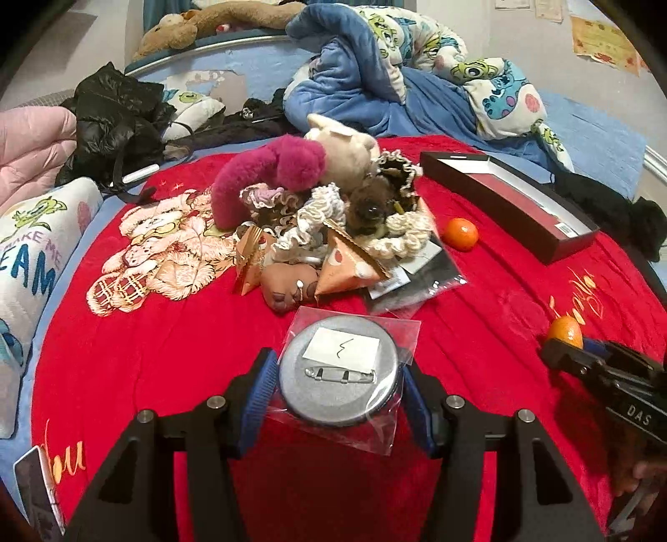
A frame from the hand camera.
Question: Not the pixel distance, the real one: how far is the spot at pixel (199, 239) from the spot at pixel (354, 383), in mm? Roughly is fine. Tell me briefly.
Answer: That's roughly 240 millimeters.

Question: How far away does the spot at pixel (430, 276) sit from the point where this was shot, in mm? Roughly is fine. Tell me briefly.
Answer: About 177 millimeters.

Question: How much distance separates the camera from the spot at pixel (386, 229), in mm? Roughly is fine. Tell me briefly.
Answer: 208 millimeters or so.

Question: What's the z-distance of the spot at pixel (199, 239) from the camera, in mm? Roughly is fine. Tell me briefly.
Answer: Somewhere near 255 millimeters.

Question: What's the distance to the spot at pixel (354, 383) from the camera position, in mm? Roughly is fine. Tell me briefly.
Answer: I'd estimate 99 millimeters.

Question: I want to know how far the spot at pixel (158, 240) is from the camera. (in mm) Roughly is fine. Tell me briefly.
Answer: I'd estimate 256 millimeters.

